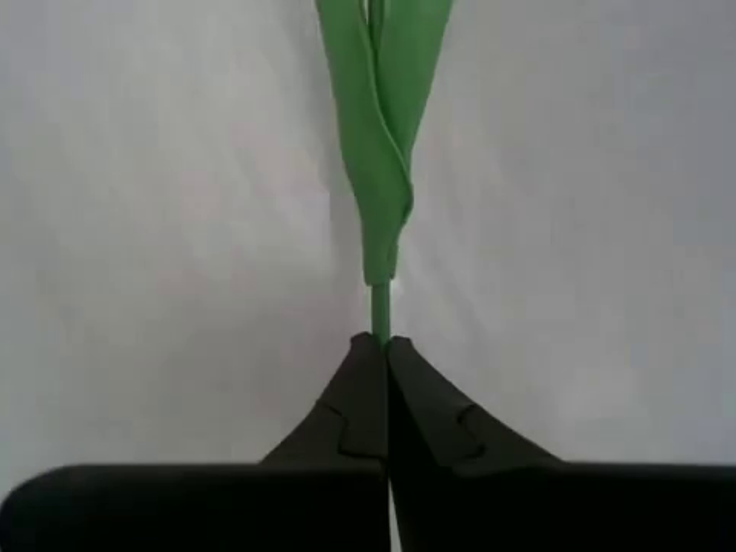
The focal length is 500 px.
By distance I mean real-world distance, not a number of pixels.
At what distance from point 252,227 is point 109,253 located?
0.129 feet

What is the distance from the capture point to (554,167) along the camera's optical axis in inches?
5.66

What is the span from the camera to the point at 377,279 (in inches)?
5.35

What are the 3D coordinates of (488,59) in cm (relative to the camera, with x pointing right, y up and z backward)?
(3.4, 6.2, -14.3)

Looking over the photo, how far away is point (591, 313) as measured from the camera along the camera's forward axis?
5.62 inches

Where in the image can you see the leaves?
(385, 92)

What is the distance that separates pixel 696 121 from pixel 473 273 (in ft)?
0.26

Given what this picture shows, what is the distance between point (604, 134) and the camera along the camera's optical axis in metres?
0.15

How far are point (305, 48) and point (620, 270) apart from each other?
108 millimetres

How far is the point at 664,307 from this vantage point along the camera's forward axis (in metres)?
0.14

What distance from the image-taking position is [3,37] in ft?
0.42

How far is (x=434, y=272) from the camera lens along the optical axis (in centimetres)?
13.9

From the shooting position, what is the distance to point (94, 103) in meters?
0.13

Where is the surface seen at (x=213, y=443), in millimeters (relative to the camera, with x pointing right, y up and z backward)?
(-42, -45, -131)

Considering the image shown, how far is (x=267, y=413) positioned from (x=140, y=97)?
0.307 ft
